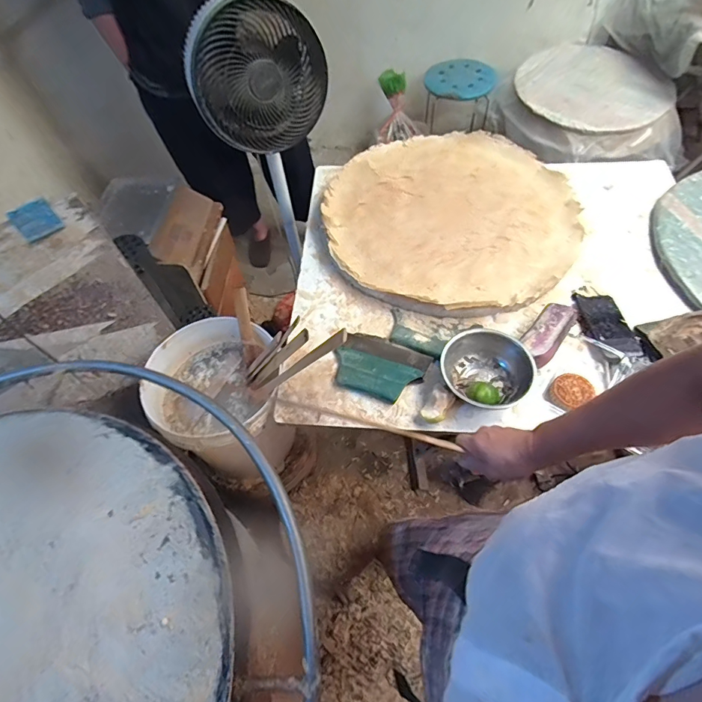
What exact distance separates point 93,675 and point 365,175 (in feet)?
3.60

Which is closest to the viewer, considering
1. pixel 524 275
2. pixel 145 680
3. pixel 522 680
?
pixel 522 680

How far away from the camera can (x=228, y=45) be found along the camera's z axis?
2.679 feet

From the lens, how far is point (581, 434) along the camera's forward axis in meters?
0.49

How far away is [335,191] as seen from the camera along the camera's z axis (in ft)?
3.54

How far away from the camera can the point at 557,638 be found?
231mm

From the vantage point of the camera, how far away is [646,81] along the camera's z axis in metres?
1.73

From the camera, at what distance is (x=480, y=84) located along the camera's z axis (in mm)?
1836

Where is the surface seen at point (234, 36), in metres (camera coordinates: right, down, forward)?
(-0.226, -0.612, 0.814)

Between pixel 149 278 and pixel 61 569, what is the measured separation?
0.71m

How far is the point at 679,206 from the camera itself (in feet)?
3.30

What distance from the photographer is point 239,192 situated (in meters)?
1.83

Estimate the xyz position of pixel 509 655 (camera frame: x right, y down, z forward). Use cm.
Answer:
(9.3, 17.9, 24.6)

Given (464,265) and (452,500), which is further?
(452,500)

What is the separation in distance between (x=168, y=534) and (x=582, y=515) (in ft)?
1.57

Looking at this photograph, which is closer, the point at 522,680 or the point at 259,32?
the point at 522,680

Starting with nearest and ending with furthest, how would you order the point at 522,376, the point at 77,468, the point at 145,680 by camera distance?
the point at 145,680
the point at 77,468
the point at 522,376

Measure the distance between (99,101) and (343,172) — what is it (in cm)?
99.9

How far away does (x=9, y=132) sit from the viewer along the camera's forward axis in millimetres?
1190

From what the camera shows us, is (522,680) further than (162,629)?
No

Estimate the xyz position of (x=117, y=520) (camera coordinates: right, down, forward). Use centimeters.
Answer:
(-29.9, 21.7, 53.7)

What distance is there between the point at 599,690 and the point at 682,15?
2.36 meters

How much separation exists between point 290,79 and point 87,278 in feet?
1.96
